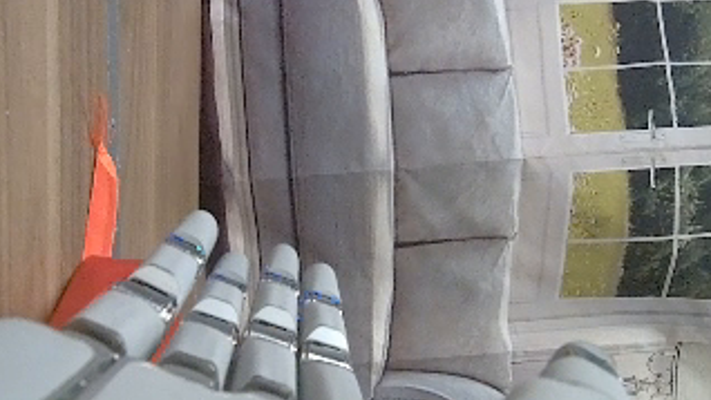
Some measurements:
Input: camera-to-surface at (598,325) minus camera-to-orange strip at (99,197)?
A) 316 mm B) 152 mm
Output: A
Input: How much distance separates the camera from the surface at (367,43)?
A) 2768 mm B) 286 mm C) 610 mm D) 1299 mm
Output: C
Input: How far from the camera would you say the surface at (665,155) is?
A) 605 mm B) 917 mm
Output: A
Input: Where along the depth axis is the surface at (59,275), counting from the camera?
A) 270 mm B) 185 mm C) 127 mm D) 88 mm
Output: A
Input: Depth to the surface at (660,27), please.
A) 404 mm B) 1012 mm C) 639 mm D) 1602 mm
Output: C
Input: Guess how far the surface at (213,159) is from the lens.
A) 599 mm B) 336 mm C) 1066 mm D) 189 mm
Output: A
